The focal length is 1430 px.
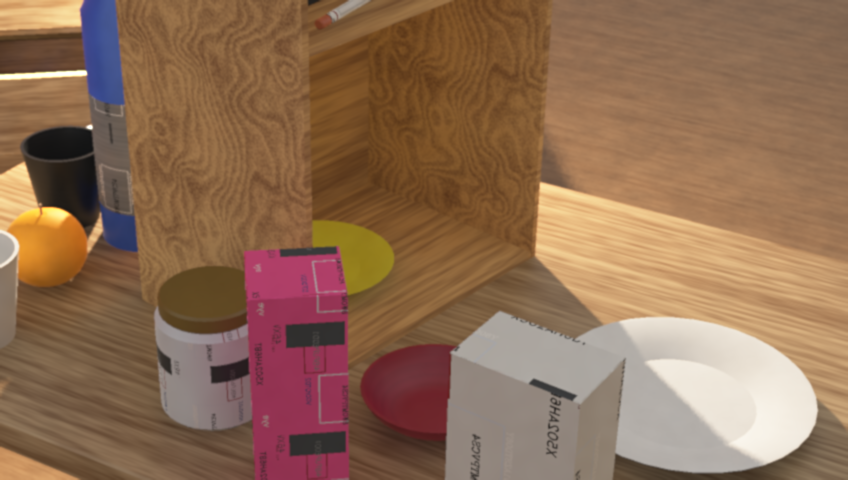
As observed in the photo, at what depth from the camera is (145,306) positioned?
129.3 centimetres

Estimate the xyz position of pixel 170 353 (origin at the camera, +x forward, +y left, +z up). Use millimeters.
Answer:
(1104, 196, -88)

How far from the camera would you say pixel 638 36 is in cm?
357.4

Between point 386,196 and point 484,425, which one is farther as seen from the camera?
point 386,196

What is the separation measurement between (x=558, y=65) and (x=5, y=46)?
1.578 m

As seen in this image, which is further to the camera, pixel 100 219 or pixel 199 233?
pixel 100 219

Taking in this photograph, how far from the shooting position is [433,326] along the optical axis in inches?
50.18

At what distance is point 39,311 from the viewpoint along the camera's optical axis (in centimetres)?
128.3

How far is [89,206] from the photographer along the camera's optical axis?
1406 millimetres

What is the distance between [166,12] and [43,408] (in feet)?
1.099

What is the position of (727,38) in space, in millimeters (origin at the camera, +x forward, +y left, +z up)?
(3575, -760, 505)

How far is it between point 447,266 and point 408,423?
24.5cm

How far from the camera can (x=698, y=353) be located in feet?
4.044

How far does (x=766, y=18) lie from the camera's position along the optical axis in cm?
370.2

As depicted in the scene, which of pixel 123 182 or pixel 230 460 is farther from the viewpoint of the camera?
pixel 123 182

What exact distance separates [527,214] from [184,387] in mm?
405

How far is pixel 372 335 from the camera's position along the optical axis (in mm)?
1249
